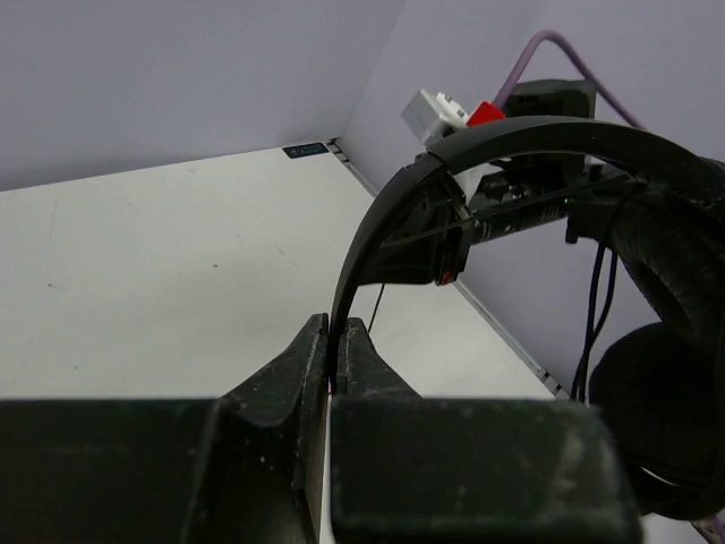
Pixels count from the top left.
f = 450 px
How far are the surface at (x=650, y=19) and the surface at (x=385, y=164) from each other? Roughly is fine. Just about 20 inches.
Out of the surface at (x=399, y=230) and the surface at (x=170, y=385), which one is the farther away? The surface at (x=170, y=385) is further.
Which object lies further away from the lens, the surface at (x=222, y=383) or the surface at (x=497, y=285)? The surface at (x=497, y=285) is the more distant one.
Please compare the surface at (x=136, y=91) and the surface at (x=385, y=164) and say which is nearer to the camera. The surface at (x=136, y=91) sits closer.
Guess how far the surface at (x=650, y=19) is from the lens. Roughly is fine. Somewhere near 23 inches.
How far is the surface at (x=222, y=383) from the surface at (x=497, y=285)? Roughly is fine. The distance is about 22 inches.
